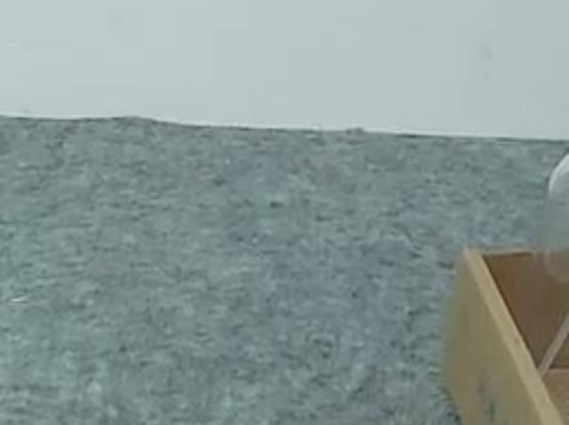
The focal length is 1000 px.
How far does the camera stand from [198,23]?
0.487m

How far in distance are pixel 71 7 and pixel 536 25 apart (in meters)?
0.218

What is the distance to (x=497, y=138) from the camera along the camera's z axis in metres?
0.507

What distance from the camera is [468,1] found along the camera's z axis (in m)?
0.470

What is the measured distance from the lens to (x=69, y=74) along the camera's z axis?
51.1cm

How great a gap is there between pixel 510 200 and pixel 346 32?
0.364 ft

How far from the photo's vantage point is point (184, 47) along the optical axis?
1.629 feet

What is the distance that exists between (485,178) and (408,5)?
0.286 feet

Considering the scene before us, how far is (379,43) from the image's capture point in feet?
1.599

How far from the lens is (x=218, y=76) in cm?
50.5

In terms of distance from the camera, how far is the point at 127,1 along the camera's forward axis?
0.483 m

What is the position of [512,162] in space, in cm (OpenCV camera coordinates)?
(10.9, -2.3, 48.7)

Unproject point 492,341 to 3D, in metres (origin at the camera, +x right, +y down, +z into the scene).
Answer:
(0.062, 0.039, 0.299)

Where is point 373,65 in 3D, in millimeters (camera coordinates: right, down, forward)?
(43, -71, 496)

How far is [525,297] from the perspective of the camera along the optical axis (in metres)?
0.334

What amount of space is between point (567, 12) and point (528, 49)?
0.081 feet
